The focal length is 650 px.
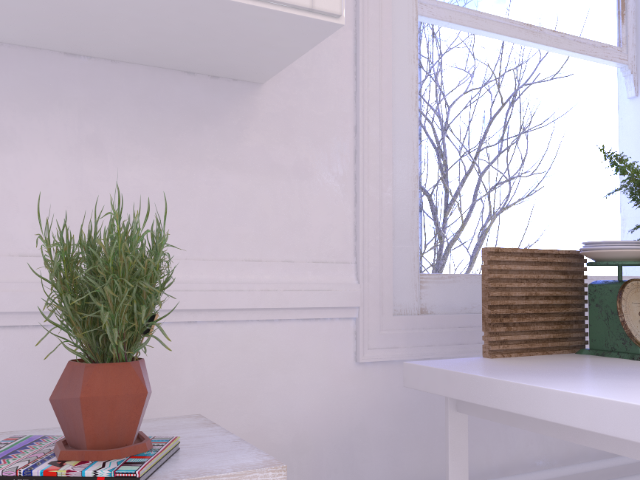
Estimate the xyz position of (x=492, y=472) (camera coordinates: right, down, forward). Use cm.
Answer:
(47, 63, 175)

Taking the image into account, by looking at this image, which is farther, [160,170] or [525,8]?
[525,8]

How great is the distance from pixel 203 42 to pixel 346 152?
0.48 meters

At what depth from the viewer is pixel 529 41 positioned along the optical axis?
6.87 ft

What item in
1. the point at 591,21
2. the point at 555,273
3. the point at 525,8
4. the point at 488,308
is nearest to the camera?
the point at 488,308

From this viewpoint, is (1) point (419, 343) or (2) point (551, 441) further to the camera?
(2) point (551, 441)

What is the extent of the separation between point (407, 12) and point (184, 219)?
2.77 feet

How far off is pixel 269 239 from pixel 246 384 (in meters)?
0.33

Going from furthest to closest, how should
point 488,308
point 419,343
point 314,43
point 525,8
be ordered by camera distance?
point 525,8
point 419,343
point 488,308
point 314,43

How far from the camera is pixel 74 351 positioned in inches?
34.4

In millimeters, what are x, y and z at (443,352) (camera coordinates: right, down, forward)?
(319, 291, 1683)

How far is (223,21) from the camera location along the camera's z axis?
1.16 meters

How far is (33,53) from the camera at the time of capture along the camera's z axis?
51.1 inches

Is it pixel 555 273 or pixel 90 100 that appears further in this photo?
pixel 555 273

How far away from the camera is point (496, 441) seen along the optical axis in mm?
1763

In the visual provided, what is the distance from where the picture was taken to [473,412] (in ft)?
4.13

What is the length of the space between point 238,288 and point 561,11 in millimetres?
1514

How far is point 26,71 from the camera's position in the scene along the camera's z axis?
1290mm

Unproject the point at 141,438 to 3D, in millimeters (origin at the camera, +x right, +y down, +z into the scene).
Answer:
(-248, 276, 910)

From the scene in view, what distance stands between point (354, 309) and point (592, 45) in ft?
4.43

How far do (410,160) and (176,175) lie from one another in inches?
25.1

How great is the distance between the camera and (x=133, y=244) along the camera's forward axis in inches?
33.0

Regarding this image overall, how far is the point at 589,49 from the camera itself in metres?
2.22
